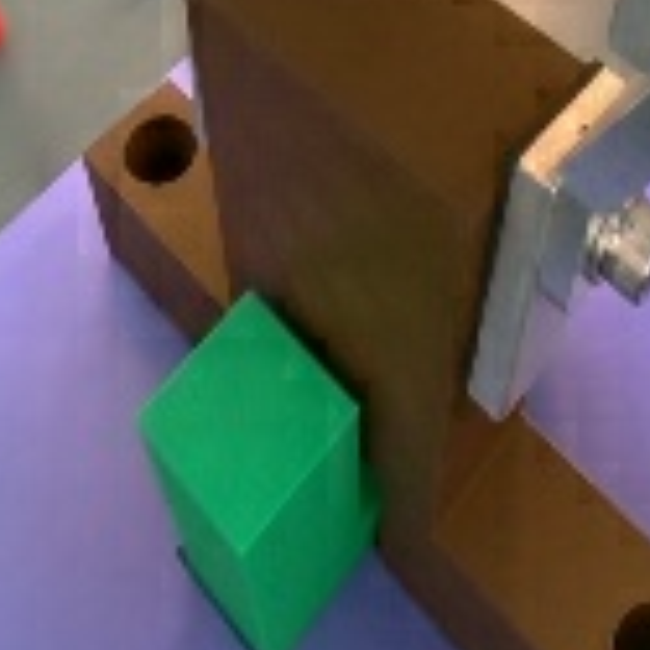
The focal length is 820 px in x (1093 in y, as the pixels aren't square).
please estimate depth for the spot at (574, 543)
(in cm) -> approx. 17.5 cm
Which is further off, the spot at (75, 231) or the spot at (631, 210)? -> the spot at (75, 231)
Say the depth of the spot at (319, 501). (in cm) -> approx. 15.8 cm
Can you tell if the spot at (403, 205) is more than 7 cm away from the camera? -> yes
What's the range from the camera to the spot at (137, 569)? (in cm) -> approx. 19.5 cm
